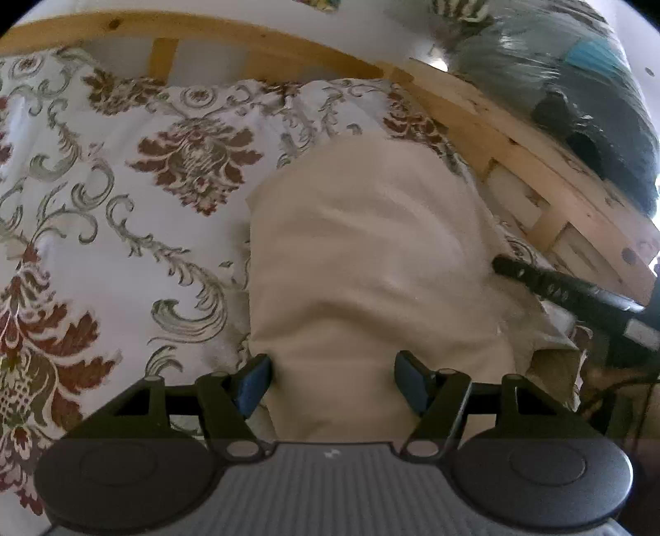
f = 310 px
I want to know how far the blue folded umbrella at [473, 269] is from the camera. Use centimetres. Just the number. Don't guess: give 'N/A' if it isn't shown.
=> N/A
Do you see a floral bedspread anywhere? Answer yes or no.
=> Yes
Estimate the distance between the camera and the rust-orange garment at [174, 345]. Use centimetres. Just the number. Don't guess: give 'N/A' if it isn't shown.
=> N/A
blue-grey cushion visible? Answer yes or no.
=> No
